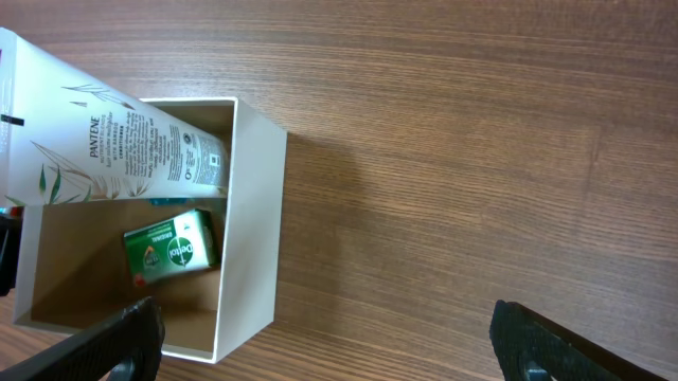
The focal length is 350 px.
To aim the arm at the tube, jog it 126 mm to the left and 17 mm up.
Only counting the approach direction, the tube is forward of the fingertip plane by 98 mm.
